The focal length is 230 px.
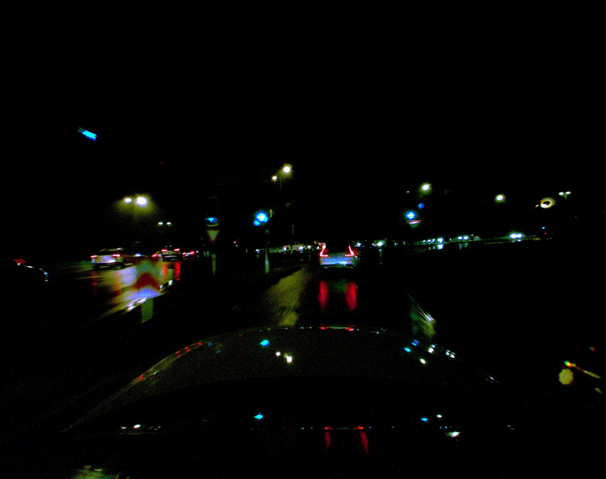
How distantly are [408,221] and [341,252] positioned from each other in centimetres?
471

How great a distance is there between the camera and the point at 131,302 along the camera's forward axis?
6.24 metres

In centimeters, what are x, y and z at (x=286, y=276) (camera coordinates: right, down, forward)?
(-88, 164, 984)

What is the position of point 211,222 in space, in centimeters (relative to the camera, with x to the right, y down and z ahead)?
(-1323, -210, 3138)

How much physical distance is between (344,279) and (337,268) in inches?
54.7

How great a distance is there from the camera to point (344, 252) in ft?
32.9

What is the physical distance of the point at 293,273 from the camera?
35.7ft

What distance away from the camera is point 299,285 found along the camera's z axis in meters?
7.89

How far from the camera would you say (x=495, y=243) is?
72.6 feet

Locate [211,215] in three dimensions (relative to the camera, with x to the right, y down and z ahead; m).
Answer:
(-13.14, -3.05, 31.24)

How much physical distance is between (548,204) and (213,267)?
1136 inches

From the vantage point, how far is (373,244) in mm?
36728

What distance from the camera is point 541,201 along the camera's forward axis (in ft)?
68.7

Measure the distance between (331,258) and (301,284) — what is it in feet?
8.45

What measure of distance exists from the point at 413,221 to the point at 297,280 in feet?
24.2

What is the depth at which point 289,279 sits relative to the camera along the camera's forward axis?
9127 millimetres

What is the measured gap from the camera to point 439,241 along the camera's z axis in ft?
149
